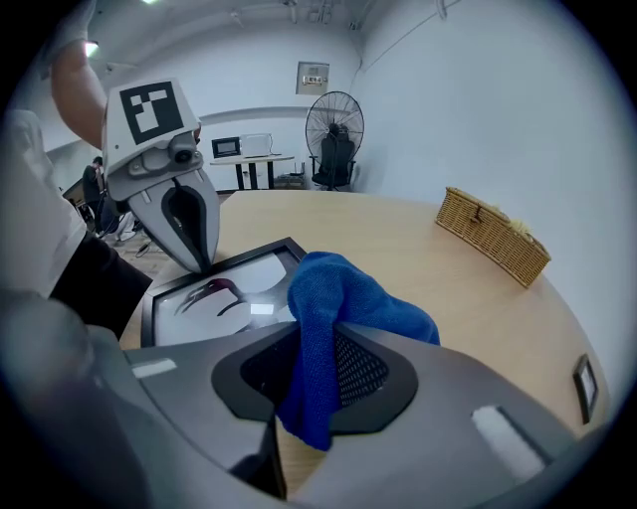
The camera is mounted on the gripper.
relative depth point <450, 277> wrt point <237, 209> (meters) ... -0.13
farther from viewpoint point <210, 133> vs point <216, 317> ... point <210, 133>
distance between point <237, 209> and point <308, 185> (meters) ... 2.92
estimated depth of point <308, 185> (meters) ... 2.98
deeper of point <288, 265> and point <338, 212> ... point <338, 212>
